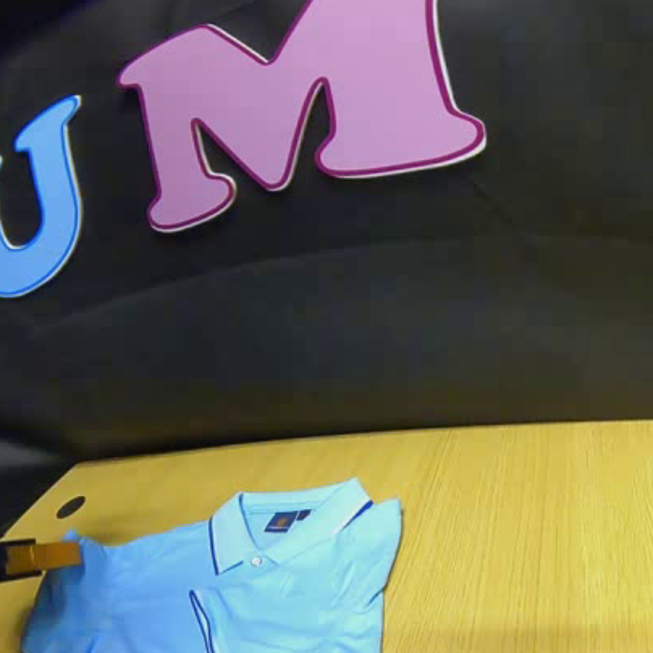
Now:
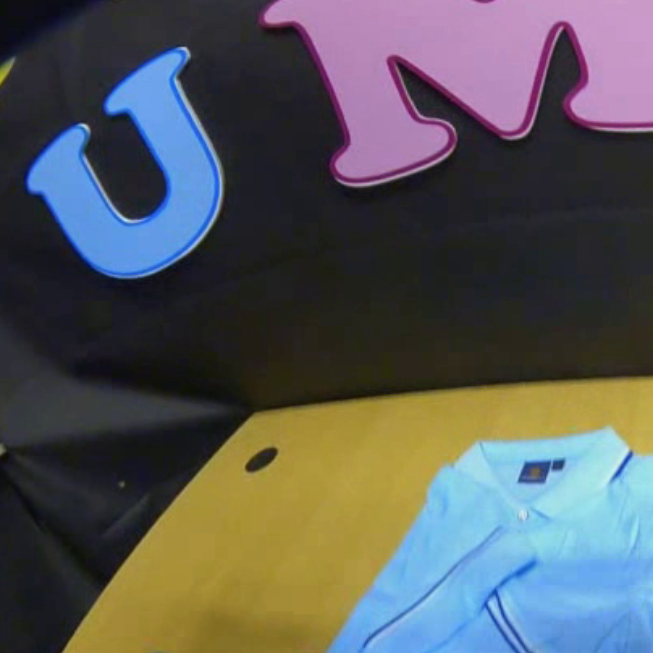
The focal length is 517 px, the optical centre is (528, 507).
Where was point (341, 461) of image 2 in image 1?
[132, 508]
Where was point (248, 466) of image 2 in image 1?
[59, 512]
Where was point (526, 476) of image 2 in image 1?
[272, 525]
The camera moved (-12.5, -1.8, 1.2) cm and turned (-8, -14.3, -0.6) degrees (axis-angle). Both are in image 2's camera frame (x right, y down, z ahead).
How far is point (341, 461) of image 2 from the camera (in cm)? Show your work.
In image 1: (132, 508)
Lens distortion: too large to triangulate
Depth by eye ~ 59.5 cm
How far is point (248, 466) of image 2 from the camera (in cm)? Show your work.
In image 1: (59, 512)
Lens distortion: too large to triangulate
Depth by eye ~ 65.4 cm
